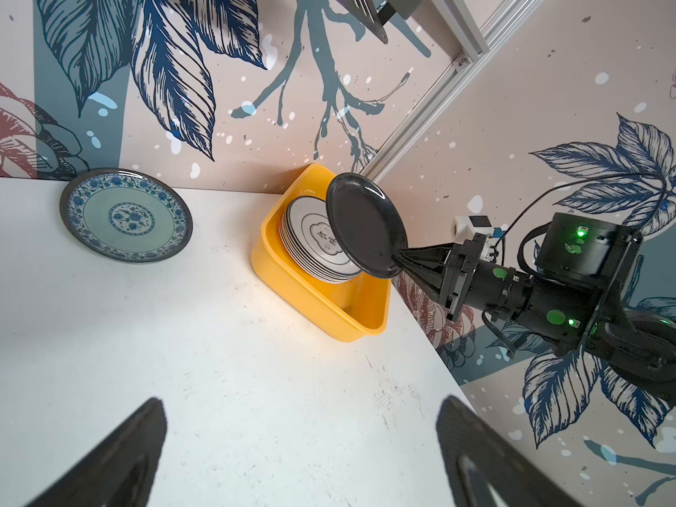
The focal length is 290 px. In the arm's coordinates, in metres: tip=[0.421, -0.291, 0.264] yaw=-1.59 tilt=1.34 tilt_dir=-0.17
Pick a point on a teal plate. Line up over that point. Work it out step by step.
Teal plate: at (123, 212)
Going straight down, the gripper lands: below the image
Offset right in the image ~ -0.129 m
Offset up in the image ~ 0.279 m
Image right, in the arm's axes = (cos(yaw), sin(yaw)) = (cos(-1.59), sin(-1.59)) = (-0.019, -1.000)
Image up, in the arm's axes = (-sin(yaw), cos(yaw)) = (1.000, -0.019)
Move = offset right * image right + offset up * image up = -0.129 * (-0.019, -1.000) + 0.279 * (1.000, -0.019) = (0.281, 0.124) m
New position = tip + move = (0.421, -0.291) + (0.281, 0.124) = (0.702, -0.167) m
Distance to move = sqrt(0.281**2 + 0.124**2) = 0.307 m
Lined up before moving (within 0.02 m)? 0.307 >= 0.02, so no
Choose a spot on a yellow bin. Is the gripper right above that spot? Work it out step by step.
Yellow bin: at (337, 312)
Going straight down, the gripper lands: below the image
Offset right in the image ~ 0.176 m
Offset up in the image ~ 0.205 m
Image right, in the arm's axes = (cos(yaw), sin(yaw)) = (cos(-1.59), sin(-1.59)) = (-0.019, -1.000)
Image up, in the arm's axes = (-sin(yaw), cos(yaw)) = (1.000, -0.019)
Move = offset right * image right + offset up * image up = 0.176 * (-0.019, -1.000) + 0.205 * (1.000, -0.019) = (0.202, -0.180) m
New position = tip + move = (0.421, -0.291) + (0.202, -0.180) = (0.623, -0.471) m
Distance to move = sqrt(0.202**2 + (-0.180)**2) = 0.271 m
Lined up (within 0.02 m)? 0.271 >= 0.02, so no
